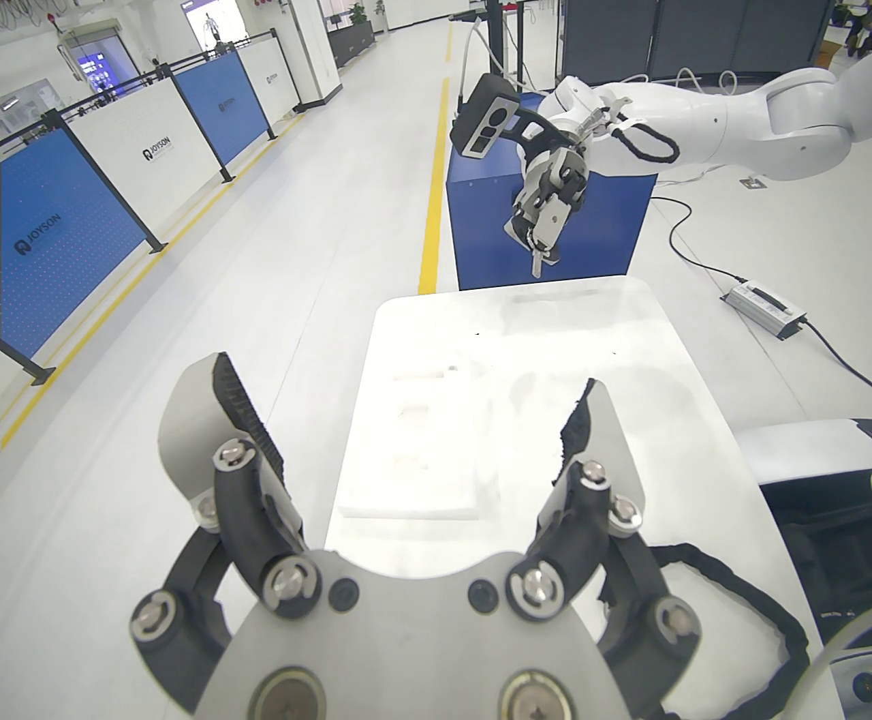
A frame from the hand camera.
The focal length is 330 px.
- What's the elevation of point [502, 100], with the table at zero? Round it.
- Its height is 16 in.
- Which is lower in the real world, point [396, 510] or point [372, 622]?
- Point [396, 510] is lower.
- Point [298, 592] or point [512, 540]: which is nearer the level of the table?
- Point [512, 540] is lower.
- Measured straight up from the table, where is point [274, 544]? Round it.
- It's 16 in up.
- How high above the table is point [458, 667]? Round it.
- It's 17 in up.
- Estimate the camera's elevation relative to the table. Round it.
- It's 19 in up.
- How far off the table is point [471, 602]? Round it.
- Its height is 16 in.
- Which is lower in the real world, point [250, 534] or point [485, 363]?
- It's point [485, 363].
